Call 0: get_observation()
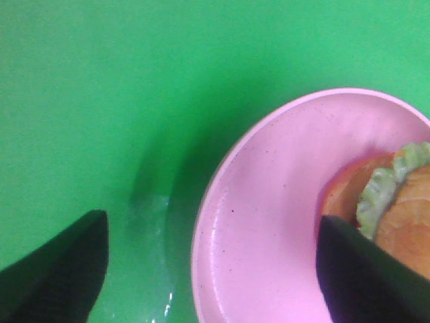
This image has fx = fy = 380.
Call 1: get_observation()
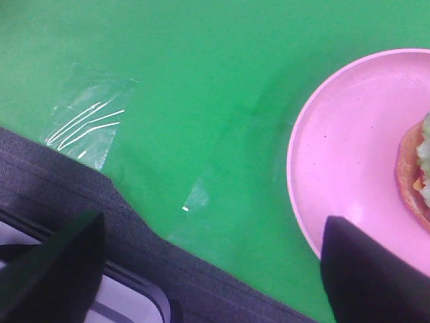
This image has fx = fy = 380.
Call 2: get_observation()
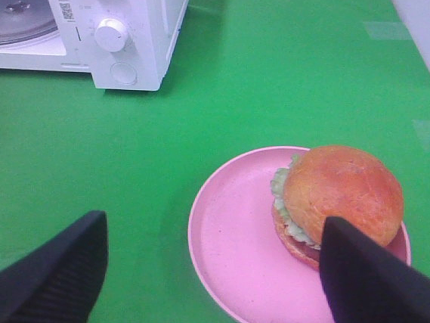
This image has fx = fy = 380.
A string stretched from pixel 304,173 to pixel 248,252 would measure 11 cm.
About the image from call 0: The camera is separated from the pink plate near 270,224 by 24 cm.
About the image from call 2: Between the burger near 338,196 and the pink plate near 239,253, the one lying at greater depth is the pink plate.
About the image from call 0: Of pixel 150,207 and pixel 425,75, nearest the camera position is pixel 150,207.
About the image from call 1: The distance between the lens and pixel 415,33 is 33 cm.
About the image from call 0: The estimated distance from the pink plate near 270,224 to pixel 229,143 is 6 cm.
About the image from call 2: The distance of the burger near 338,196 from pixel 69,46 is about 37 cm.
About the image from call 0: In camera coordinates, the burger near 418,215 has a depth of 20 cm.
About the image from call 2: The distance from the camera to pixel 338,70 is 57 cm.
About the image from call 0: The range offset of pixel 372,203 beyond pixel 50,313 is 14 cm.
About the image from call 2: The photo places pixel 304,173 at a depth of 33 cm.
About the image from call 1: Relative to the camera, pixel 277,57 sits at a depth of 33 cm.
